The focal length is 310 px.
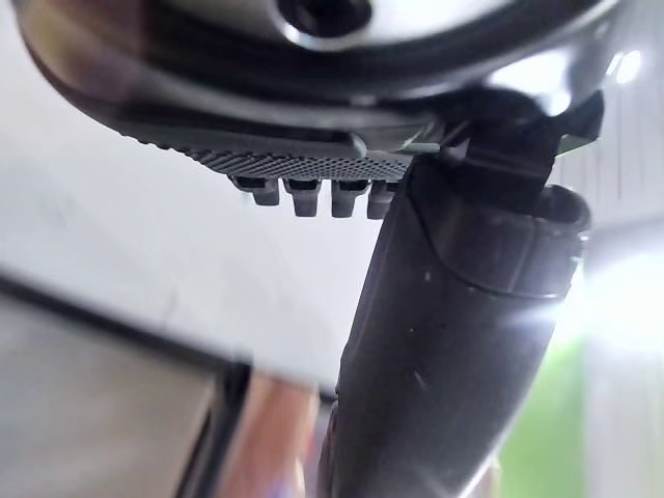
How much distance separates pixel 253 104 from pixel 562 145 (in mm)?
52

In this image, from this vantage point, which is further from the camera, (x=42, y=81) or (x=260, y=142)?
(x=42, y=81)

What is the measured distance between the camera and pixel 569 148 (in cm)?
5.3

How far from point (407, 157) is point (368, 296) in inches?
1.21

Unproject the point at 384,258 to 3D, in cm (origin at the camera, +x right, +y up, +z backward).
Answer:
(0.8, 0.2, -6.5)

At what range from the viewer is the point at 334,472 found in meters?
0.081

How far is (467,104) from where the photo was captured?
0.048 metres

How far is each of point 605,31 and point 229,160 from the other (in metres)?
0.069

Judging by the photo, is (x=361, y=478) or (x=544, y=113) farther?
(x=361, y=478)

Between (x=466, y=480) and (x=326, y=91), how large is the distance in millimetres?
83

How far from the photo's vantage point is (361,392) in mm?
70

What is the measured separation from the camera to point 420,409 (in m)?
0.064

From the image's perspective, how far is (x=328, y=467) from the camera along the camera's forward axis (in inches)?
3.38

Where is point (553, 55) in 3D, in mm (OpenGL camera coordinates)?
(28, 28, -41)

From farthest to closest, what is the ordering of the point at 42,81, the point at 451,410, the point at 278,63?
1. the point at 42,81
2. the point at 451,410
3. the point at 278,63

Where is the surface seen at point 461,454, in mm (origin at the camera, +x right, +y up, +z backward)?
(25, -40, -67)

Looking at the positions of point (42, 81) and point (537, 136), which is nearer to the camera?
point (537, 136)

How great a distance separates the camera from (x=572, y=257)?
48 mm

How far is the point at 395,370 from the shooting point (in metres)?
0.063

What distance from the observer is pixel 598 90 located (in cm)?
4.9

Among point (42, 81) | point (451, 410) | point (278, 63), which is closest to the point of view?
point (278, 63)
